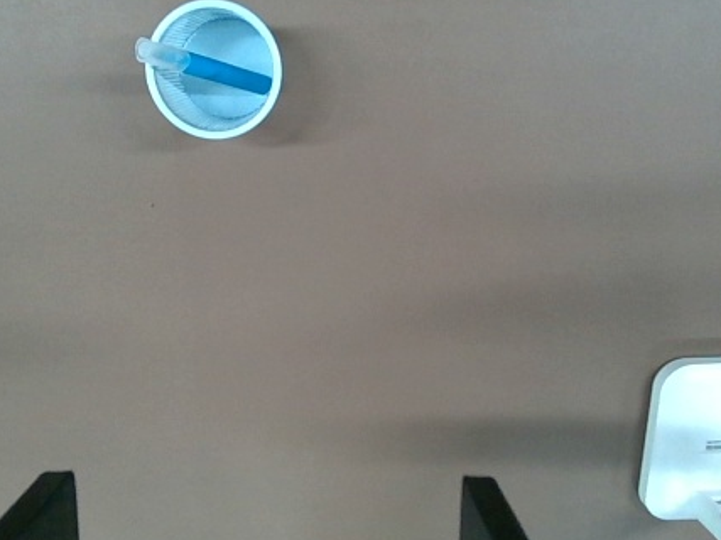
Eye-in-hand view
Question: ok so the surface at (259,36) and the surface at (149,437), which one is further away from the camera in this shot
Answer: The more distant is the surface at (149,437).

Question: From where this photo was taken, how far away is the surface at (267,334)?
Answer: Depth: 23.1 inches.

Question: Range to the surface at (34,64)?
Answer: Close to 19.8 inches.

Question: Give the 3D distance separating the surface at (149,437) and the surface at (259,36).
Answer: Roughly 14.9 inches in a straight line.

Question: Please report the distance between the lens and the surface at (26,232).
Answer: Around 21.3 inches.

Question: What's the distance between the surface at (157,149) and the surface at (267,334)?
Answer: Around 7.4 inches.

